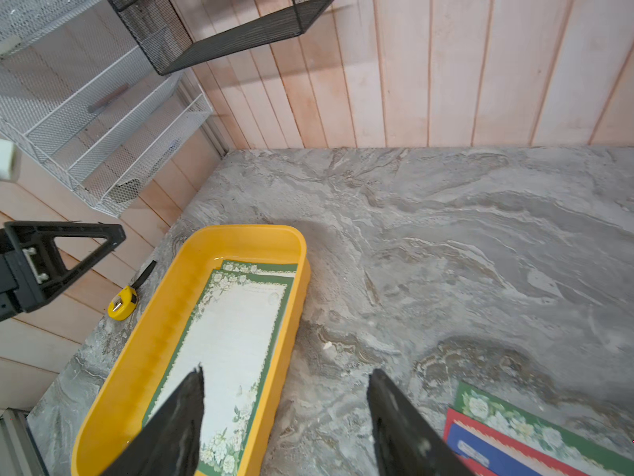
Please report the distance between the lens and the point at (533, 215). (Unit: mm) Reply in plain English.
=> The point at (533, 215) is at a depth of 378 mm.
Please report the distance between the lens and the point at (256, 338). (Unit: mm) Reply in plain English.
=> The point at (256, 338) is at a depth of 387 mm.
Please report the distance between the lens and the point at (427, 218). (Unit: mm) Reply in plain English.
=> The point at (427, 218) is at a depth of 424 mm.
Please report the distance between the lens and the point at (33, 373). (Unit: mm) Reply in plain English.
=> The point at (33, 373) is at a depth of 476 mm.
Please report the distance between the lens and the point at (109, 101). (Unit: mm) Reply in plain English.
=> The point at (109, 101) is at a depth of 477 mm.
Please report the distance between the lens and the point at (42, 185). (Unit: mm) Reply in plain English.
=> The point at (42, 185) is at a depth of 443 mm.
